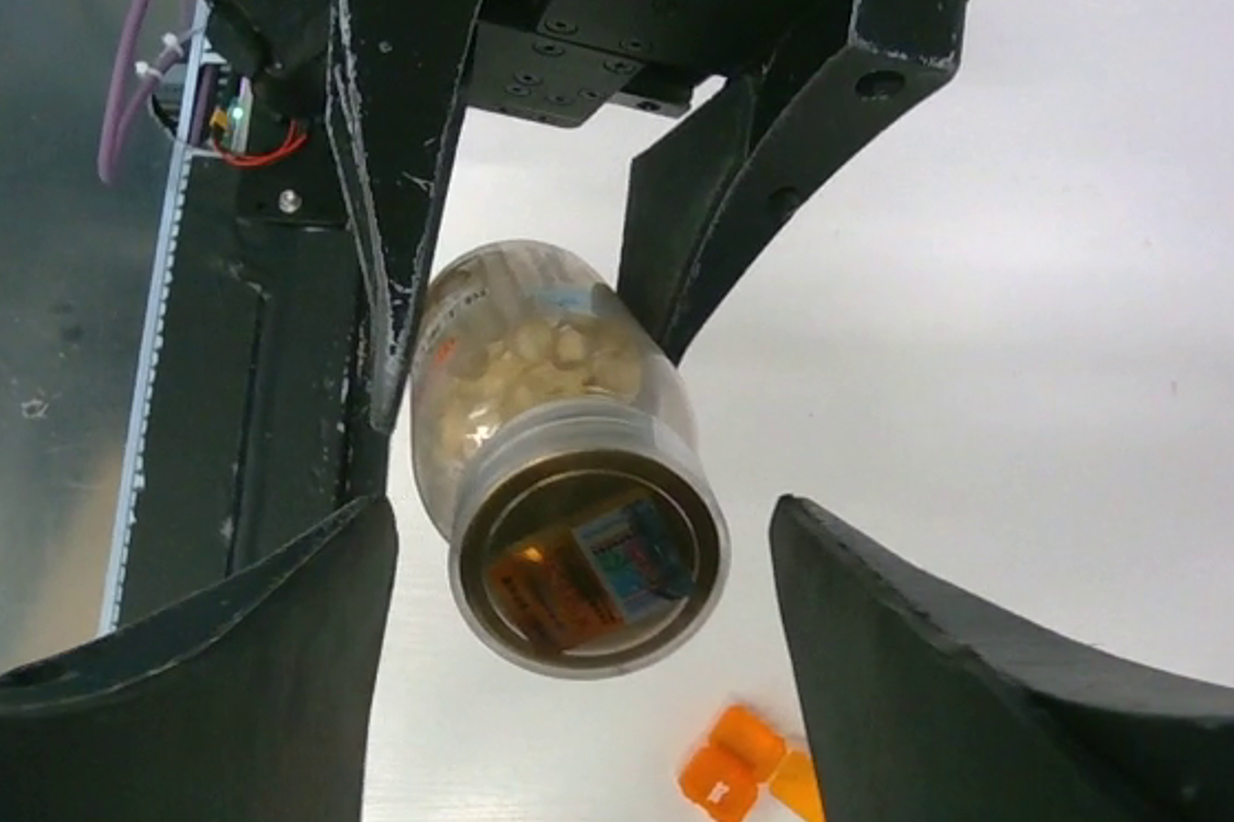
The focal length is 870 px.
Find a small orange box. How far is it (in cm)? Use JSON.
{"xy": [715, 781], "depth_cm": 48.3}
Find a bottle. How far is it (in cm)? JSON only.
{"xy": [563, 483], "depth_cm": 11.6}
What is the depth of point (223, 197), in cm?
56.5
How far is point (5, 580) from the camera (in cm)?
49.9
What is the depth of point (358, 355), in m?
0.549
